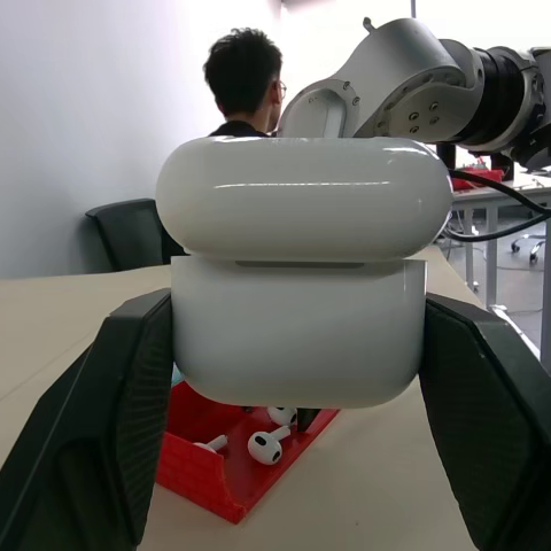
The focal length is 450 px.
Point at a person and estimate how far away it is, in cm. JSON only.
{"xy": [239, 80], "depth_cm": 95.0}
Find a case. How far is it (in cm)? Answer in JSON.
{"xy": [297, 287], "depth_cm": 8.6}
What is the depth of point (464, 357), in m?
0.07
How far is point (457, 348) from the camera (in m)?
0.08
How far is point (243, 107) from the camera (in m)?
0.97
